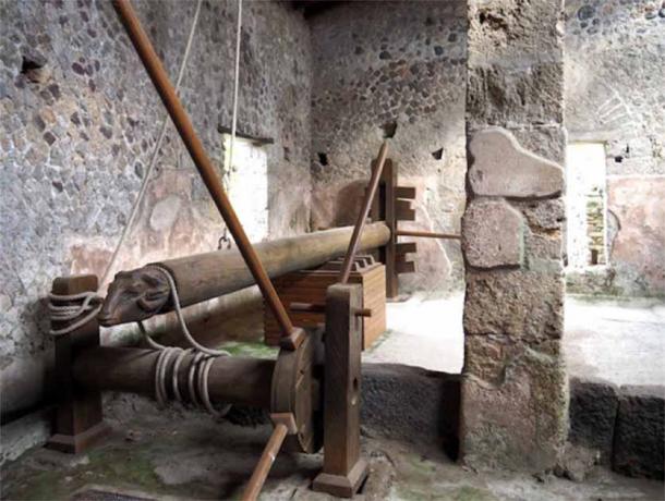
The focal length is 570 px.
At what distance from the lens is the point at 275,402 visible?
170cm

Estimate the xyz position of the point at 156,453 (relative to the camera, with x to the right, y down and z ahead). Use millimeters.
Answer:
(-647, 747, 2098)

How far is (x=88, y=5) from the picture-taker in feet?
8.20

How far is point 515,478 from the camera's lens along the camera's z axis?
73.2 inches

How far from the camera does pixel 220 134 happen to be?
3715 mm

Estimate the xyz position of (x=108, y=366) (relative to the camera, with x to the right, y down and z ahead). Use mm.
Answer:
(-787, 408, 2006)

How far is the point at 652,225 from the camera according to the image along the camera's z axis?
434 centimetres

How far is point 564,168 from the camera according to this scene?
1811mm

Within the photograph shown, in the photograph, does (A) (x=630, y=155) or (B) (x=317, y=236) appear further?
(A) (x=630, y=155)

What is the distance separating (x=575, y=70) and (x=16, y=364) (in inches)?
170

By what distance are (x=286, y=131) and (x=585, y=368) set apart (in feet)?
10.7

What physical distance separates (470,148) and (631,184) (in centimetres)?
311

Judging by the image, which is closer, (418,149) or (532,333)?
(532,333)

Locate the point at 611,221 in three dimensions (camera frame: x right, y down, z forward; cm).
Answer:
(217, -22, 445)

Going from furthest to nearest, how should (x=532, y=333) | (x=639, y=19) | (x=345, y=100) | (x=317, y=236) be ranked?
1. (x=345, y=100)
2. (x=639, y=19)
3. (x=317, y=236)
4. (x=532, y=333)

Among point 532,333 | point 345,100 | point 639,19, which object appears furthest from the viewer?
point 345,100

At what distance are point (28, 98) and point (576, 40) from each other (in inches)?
158

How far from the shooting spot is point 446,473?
1925 millimetres

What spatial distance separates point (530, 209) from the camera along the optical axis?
6.04ft

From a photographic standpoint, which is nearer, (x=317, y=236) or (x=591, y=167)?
(x=317, y=236)

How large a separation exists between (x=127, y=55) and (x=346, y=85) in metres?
2.71

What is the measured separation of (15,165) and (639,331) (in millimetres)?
3044

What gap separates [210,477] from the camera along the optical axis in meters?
1.92
